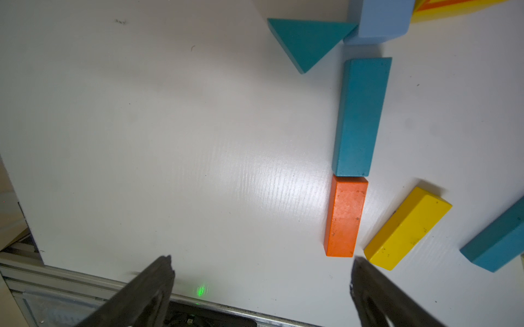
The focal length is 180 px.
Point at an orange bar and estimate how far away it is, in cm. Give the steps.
Location: (344, 218)
Edges: (327, 214), (360, 219)
Size in the image = sqrt((360 - 327)^2 + (219 - 214)^2) = 33 px
True size: about 3.2 cm
Depth = focal length * true size / size in the image = 180 * 3.2 / 33 = 17.5 cm
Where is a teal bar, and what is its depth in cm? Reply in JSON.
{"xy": [360, 116], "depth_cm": 14.7}
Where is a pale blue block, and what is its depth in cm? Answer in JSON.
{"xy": [380, 20], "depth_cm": 11.2}
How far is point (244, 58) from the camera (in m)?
0.153
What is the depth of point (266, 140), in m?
0.177
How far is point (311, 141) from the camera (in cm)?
17.3
